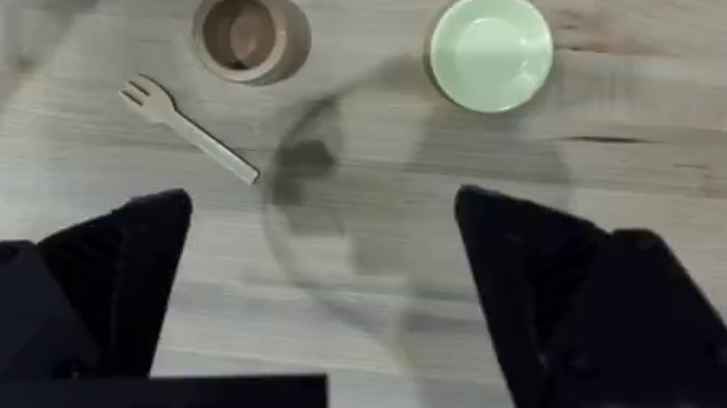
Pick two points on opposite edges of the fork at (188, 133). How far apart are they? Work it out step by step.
Actual size ≈ 11.3 cm
Opposite edges: (127, 80), (249, 185)
Apparent size = √((249 − 127)² + (185 − 80)²) = 161 px
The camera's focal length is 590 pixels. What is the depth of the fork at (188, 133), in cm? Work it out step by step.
Depth = focal length × actual size ÷ apparent size = 590 × 11.3 ÷ 161 = 41.4 cm
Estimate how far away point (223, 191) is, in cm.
41.8
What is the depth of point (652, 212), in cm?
40.3
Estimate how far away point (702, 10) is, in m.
0.390
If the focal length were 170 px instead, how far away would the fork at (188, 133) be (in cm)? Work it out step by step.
Depth = focal length × actual size ÷ apparent size = 170 × 11.3 ÷ 161 = 11.9 cm
